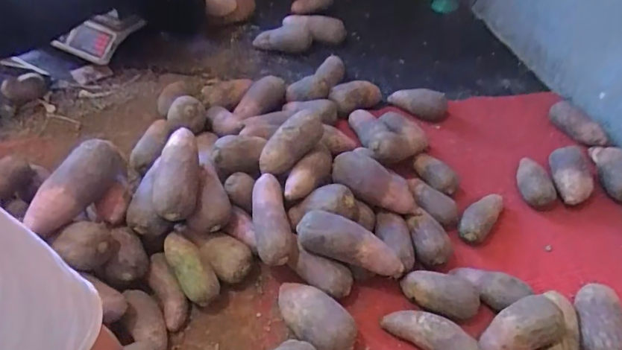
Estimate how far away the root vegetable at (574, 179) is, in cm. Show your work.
Endpoints: (562, 147), (582, 202)
Physical size ≈ 13.3 cm
Apparent size = √((582 - 562)² + (202 - 147)²) = 59 px
Focal length ≈ 430 px
Depth = focal length × physical size / apparent size = 430 × 13.3 / 59 = 96.9 cm
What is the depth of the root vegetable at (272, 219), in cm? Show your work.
Endpoints: (264, 173), (278, 265)
Physical size ≈ 17.3 cm
Apparent size = √((278 - 264)² + (265 - 173)²) = 93 px
Depth = focal length × physical size / apparent size = 430 × 17.3 / 93 = 80.0 cm
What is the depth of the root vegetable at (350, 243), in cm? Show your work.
Endpoints: (296, 228), (402, 262)
Physical size ≈ 19.9 cm
Apparent size = √((402 - 296)² + (262 - 228)²) = 111 px
Depth = focal length × physical size / apparent size = 430 × 19.9 / 111 = 77.1 cm
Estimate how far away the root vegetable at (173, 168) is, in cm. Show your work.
Endpoints: (181, 127), (173, 221)
Physical size ≈ 16.7 cm
Apparent size = √((181 - 173)² + (221 - 127)²) = 94 px
Depth = focal length × physical size / apparent size = 430 × 16.7 / 94 = 76.4 cm
